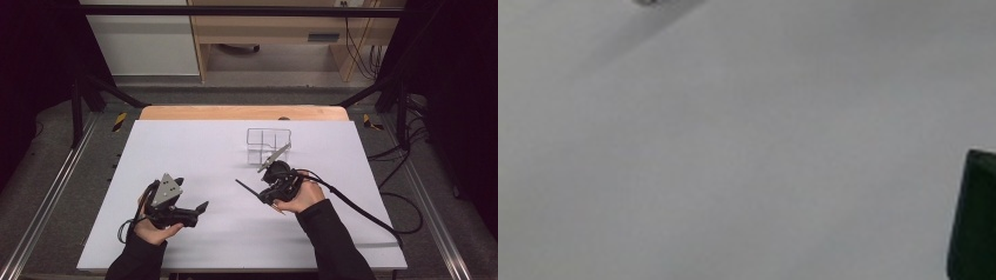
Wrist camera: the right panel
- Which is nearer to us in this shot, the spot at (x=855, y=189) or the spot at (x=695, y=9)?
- The spot at (x=855, y=189)
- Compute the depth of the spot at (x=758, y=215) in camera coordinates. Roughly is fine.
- Approx. 23 cm
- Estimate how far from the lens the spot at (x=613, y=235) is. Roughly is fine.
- Approx. 22 cm
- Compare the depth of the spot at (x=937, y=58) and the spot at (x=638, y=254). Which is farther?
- The spot at (x=937, y=58)
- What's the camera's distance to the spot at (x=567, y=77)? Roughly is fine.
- Approx. 27 cm
